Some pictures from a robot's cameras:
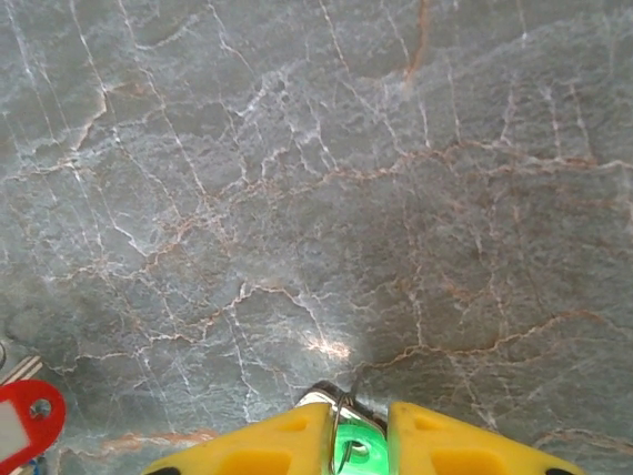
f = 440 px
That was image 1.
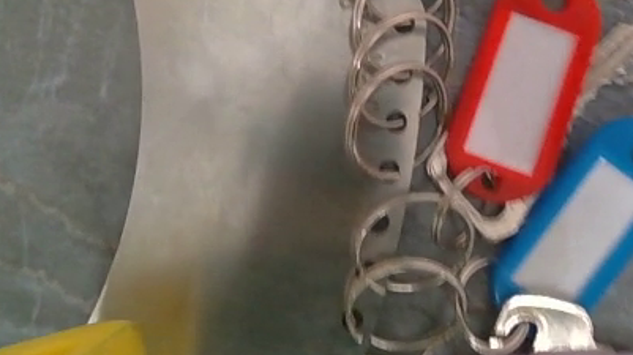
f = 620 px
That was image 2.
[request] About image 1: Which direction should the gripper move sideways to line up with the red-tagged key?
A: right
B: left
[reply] B
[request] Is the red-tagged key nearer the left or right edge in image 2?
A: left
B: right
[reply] B
